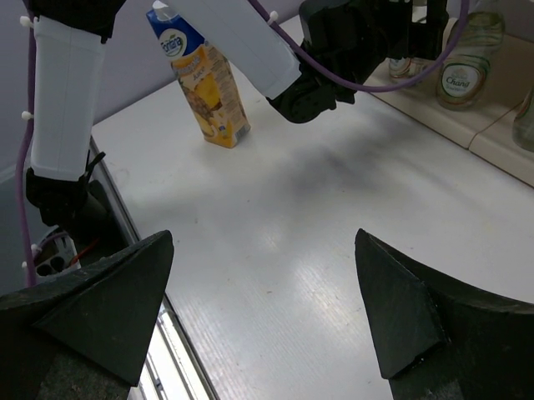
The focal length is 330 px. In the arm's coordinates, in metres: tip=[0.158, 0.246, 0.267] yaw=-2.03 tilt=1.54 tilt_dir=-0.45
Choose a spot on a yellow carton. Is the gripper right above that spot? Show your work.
Yellow carton: at (204, 92)
Spot straight below the gripper: (320, 362)
Error right in the picture ≈ -0.134 m
Error up in the picture ≈ 0.347 m
Picture right, in the arm's axes = (cos(yaw), sin(yaw)) = (cos(-2.03), sin(-2.03)) = (-0.443, -0.896)
Picture up, in the arm's axes = (-sin(yaw), cos(yaw)) = (0.896, -0.443)
Move = error right × picture right + error up × picture up = -0.134 × (-0.443, -0.896) + 0.347 × (0.896, -0.443) = (0.370, -0.034) m
Target = tip + move = (0.158, 0.246) + (0.370, -0.034) = (0.528, 0.212) m
Length of the move = √(0.370² + (-0.034)²) = 0.372 m
Lined up (within 0.02 m)? 0.372 ≥ 0.02, so no
